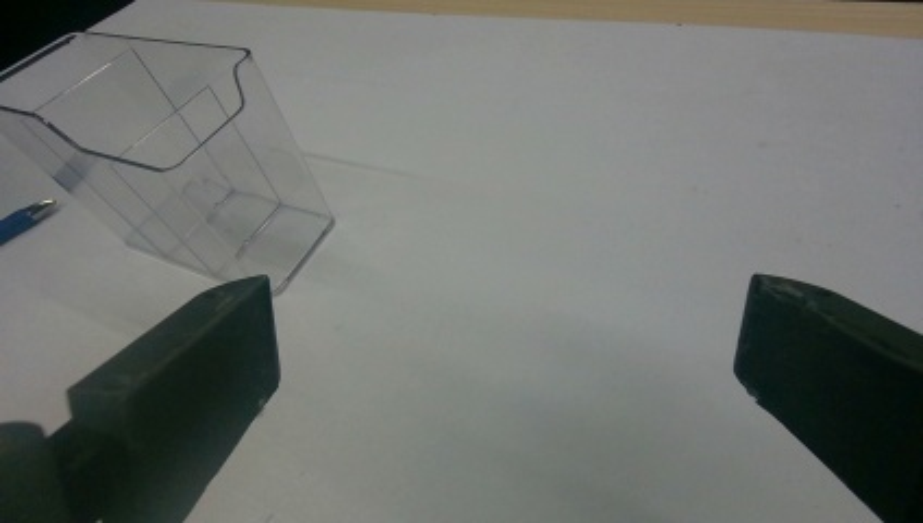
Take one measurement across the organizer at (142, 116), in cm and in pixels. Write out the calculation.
Actual size ≈ 15.8 cm
Opposite edges: (64, 39), (310, 253)
Apparent size = √((310 − 64)² + (253 − 39)²) = 326 px
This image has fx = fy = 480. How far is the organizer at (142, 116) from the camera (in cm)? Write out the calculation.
Depth = focal length × actual size / apparent size = 480 × 15.8 / 326 = 23.3 cm
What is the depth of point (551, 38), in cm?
35.1
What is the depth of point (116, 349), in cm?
23.5
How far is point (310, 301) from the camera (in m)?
0.23
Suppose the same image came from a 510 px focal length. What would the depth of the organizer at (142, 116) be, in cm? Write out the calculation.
Depth = focal length × actual size / apparent size = 510 × 15.8 / 326 = 24.7 cm
